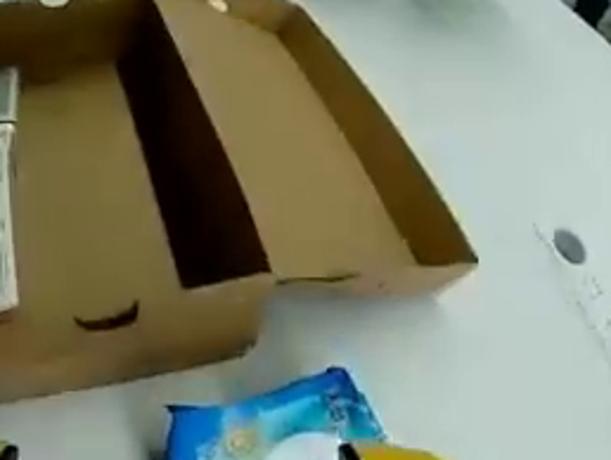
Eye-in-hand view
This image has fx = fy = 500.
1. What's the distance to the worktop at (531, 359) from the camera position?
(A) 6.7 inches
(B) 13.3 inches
(B) 13.3 inches
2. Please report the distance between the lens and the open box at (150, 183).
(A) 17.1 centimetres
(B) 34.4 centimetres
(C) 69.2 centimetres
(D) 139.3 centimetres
(B) 34.4 centimetres
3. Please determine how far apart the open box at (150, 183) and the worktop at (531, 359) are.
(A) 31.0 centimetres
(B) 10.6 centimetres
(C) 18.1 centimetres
(A) 31.0 centimetres
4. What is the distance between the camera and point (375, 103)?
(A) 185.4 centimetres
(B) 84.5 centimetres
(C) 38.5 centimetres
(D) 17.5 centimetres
(C) 38.5 centimetres
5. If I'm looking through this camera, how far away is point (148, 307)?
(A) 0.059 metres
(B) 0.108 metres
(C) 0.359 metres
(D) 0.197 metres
(D) 0.197 metres
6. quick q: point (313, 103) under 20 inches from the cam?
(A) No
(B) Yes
(B) Yes
